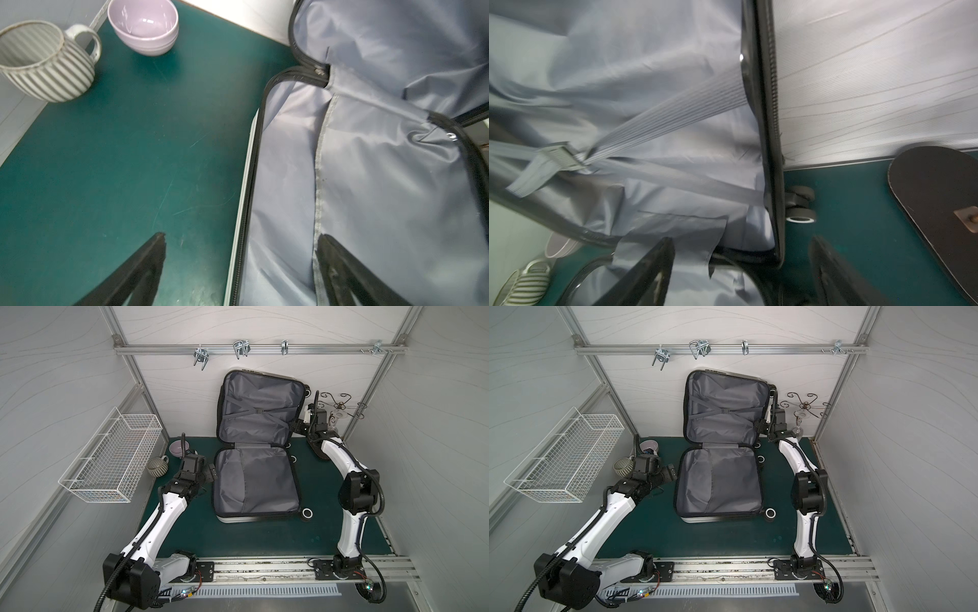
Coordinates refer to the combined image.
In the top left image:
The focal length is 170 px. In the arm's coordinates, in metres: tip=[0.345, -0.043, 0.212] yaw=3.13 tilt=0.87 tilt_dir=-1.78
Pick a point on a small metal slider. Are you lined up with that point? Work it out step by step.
Small metal slider: at (319, 71)
Where the gripper would land if lowered straight down: (215, 231)
Error right in the image ≈ 0.149 m
Error up in the image ≈ 0.230 m
Image right, in the arm's axes = (cos(yaw), sin(yaw)) = (cos(3.13), sin(3.13)) = (-1.000, 0.012)
Image up, in the arm's axes = (-sin(yaw), cos(yaw)) = (-0.012, -1.000)
Move = error right × image right + error up × image up = 0.149 × (-1.000, 0.012) + 0.230 × (-0.012, -1.000) = (-0.152, -0.228) m
Target = tip + move = (0.345, -0.043) + (-0.152, -0.228) = (0.193, -0.271) m
Distance to move = √((-0.152)² + (-0.228)²) = 0.274 m
Lined up (within 0.02 m)? 0.274 ≥ 0.02, so no
